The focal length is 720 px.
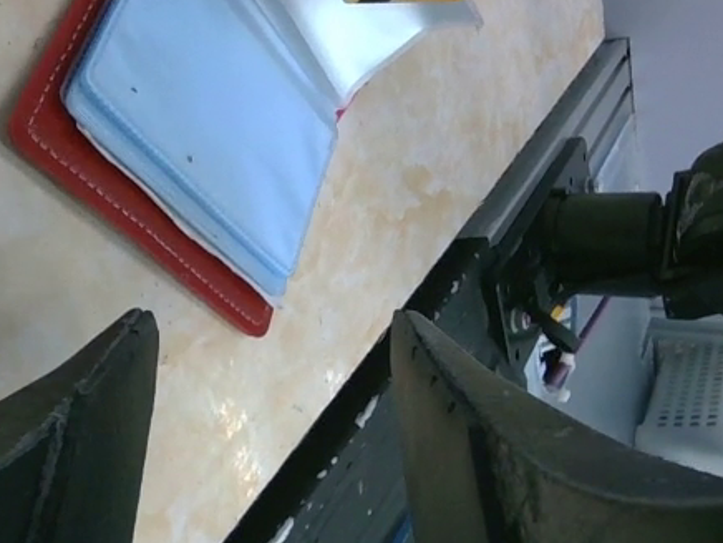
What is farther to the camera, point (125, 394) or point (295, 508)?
point (295, 508)

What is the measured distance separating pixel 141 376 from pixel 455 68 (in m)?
0.264

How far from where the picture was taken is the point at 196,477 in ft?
0.665

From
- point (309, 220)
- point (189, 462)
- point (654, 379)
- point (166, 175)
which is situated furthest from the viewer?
point (654, 379)

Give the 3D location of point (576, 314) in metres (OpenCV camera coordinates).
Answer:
(0.151, 0.030, 0.536)

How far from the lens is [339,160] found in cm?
26.0

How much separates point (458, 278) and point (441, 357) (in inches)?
9.80

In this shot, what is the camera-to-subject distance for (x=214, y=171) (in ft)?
0.614

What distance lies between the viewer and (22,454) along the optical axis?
7.3 centimetres

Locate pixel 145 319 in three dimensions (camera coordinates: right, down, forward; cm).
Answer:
(-4.2, 0.9, 13.6)

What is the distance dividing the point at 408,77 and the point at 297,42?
0.097m

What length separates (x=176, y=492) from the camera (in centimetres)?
19.6

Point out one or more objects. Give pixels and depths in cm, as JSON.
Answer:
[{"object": "holder", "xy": [138, 234], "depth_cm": 17.1}, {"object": "black rail", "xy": [350, 464], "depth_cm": 27.5}]

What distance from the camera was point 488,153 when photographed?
391 mm

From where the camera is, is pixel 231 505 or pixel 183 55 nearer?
pixel 183 55

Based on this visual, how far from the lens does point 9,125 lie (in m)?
0.141

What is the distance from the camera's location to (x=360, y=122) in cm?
27.3

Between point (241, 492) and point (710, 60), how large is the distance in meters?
0.619
